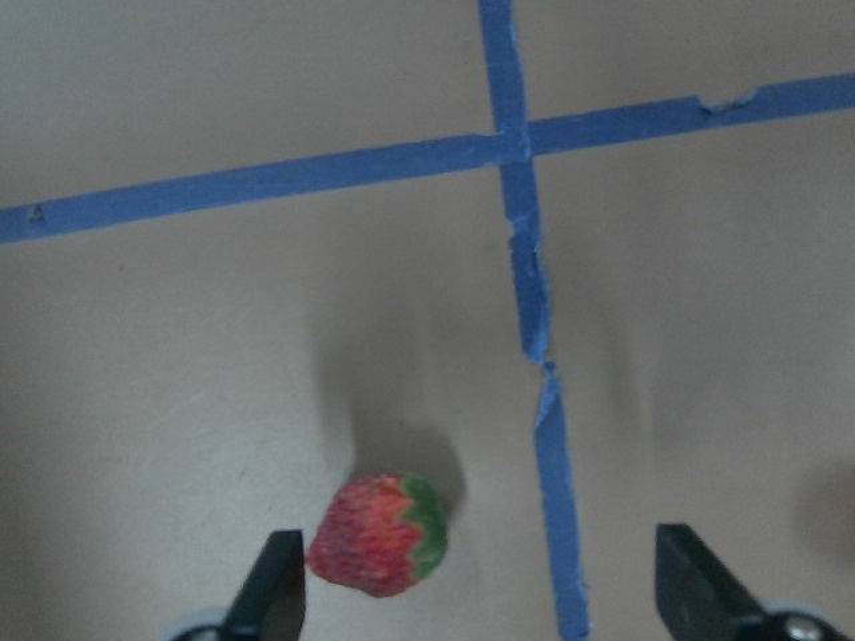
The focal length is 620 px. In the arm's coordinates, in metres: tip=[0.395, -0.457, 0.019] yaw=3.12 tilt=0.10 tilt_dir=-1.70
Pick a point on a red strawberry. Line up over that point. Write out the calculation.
Red strawberry: pixel (381, 540)
Going straight down, the gripper lands at: (470, 514)
Offset right in the picture ≈ -0.024 m
Offset up in the picture ≈ 0.002 m
Picture right, in the arm's axes = (cos(yaw), sin(yaw)) = (cos(3.12), sin(3.12)) = (-1.000, 0.022)
Picture up, in the arm's axes = (-sin(yaw), cos(yaw)) = (-0.022, -1.000)
Move = offset right × picture right + offset up × picture up = -0.024 × (-1.000, 0.022) + 0.002 × (-0.022, -1.000) = (0.024, -0.003) m
New position = tip + move = (0.395, -0.457) + (0.024, -0.003) = (0.419, -0.460) m
Length of the move = √(0.024² + (-0.003)²) = 0.024 m
Lined up before moving (within 0.02 m)? 0.024 ≥ 0.02, so no
